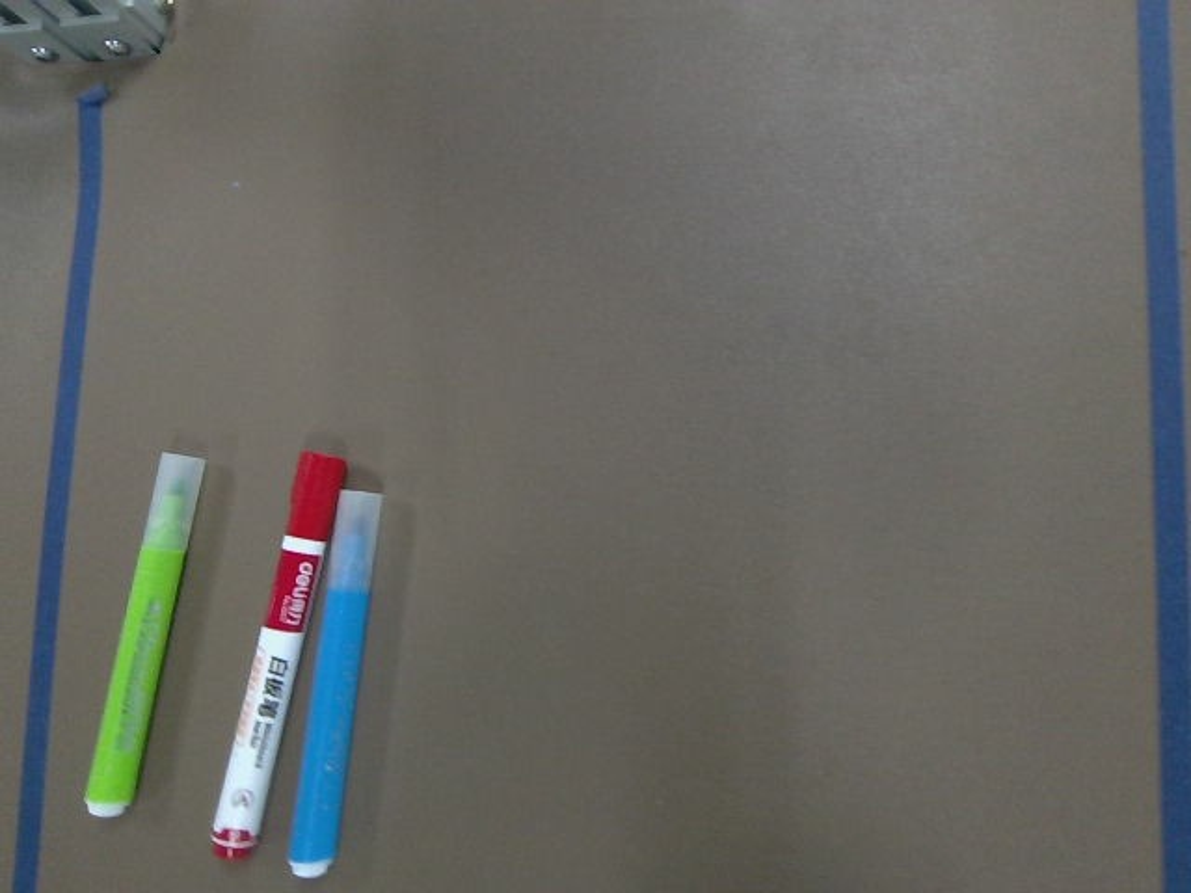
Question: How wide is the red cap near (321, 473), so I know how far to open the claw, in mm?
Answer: Roughly 16 millimetres

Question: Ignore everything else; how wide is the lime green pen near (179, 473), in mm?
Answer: Roughly 16 millimetres

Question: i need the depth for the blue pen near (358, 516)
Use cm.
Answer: Roughly 32.4 centimetres

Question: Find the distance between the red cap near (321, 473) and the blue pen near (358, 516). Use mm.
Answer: Roughly 21 millimetres

